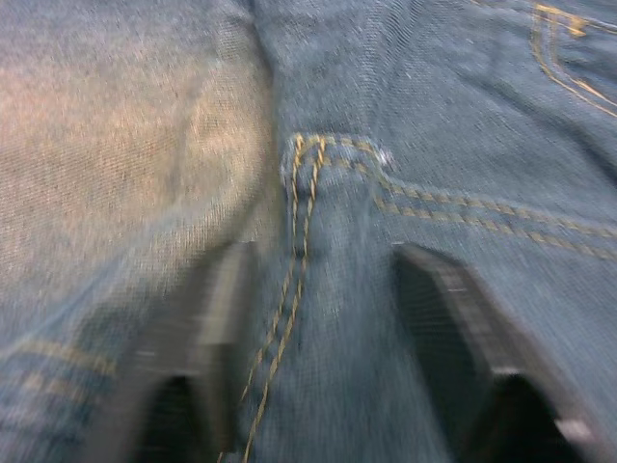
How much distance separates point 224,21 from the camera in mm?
132

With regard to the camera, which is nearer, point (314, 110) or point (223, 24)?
point (314, 110)

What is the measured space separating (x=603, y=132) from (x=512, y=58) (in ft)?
0.13

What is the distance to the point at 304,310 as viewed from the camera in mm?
91

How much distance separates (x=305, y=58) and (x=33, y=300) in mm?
98

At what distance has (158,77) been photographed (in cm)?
12.7

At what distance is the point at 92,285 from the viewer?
85mm

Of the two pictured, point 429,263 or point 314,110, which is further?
point 314,110

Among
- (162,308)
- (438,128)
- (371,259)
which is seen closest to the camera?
(162,308)

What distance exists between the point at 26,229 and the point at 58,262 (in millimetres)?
17

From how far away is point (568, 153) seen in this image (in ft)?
0.41

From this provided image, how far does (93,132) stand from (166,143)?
0.082 ft

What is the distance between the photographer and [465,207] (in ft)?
0.37

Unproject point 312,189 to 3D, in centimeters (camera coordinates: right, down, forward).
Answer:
(0.2, -1.1, 10.1)

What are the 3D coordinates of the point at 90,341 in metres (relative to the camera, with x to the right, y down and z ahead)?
(-0.042, 0.021, 0.072)

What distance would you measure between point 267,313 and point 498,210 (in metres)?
0.07

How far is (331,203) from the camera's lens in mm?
101

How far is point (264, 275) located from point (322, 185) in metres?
0.03

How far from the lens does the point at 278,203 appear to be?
0.351 feet

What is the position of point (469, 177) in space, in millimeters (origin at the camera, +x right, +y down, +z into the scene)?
(51, -17, 117)

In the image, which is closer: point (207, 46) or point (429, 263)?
point (429, 263)

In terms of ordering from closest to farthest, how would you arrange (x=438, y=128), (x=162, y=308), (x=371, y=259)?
(x=162, y=308) < (x=371, y=259) < (x=438, y=128)

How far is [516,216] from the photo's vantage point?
0.11 meters
